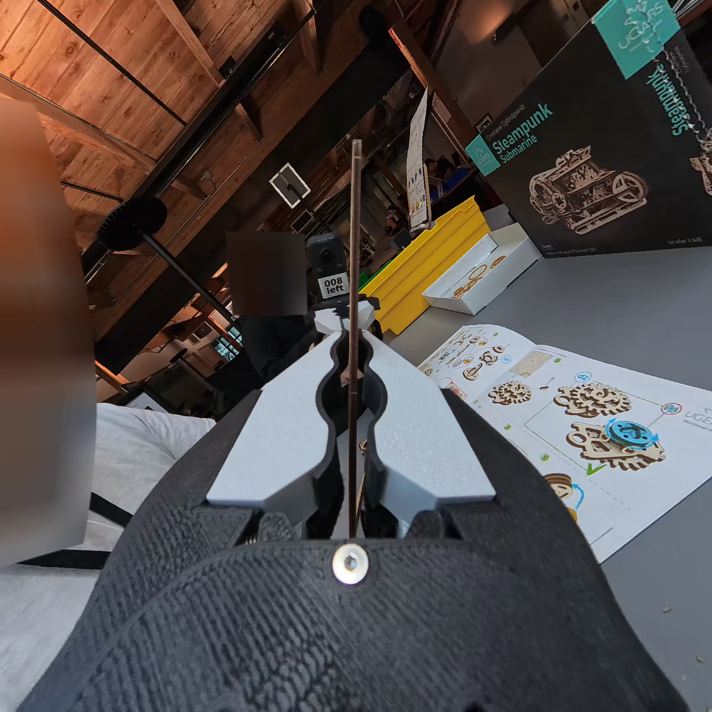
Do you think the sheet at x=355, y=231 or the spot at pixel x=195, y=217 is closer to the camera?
the sheet at x=355, y=231

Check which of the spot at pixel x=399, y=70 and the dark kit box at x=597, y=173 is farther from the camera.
the spot at pixel x=399, y=70

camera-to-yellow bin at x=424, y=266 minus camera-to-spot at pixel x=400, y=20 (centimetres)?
about -352 centimetres

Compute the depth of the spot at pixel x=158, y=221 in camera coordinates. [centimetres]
about 184 centimetres

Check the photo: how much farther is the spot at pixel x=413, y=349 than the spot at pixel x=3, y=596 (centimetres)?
about 26 centimetres

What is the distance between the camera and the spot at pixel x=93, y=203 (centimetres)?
about 351 centimetres

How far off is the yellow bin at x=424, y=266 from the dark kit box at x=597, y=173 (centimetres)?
about 34 centimetres

